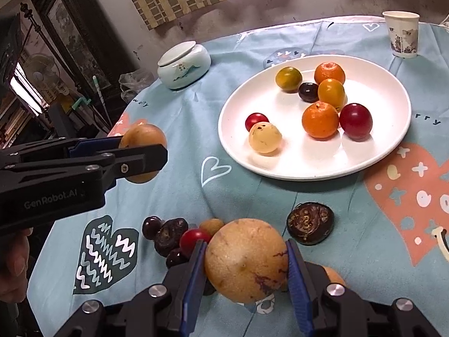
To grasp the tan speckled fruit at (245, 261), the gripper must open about four centimetres.
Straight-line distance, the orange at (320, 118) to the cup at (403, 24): twenty-seven centimetres.
